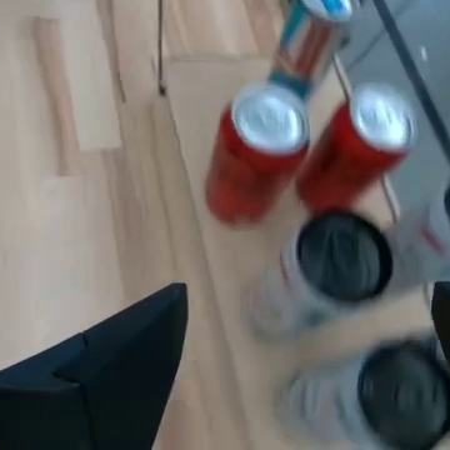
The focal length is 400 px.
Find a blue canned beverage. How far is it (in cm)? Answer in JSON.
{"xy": [318, 20], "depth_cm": 30.9}
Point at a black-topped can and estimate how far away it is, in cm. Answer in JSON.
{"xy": [373, 401], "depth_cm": 18.7}
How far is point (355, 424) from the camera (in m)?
0.188
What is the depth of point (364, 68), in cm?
176.1
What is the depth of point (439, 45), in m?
1.950
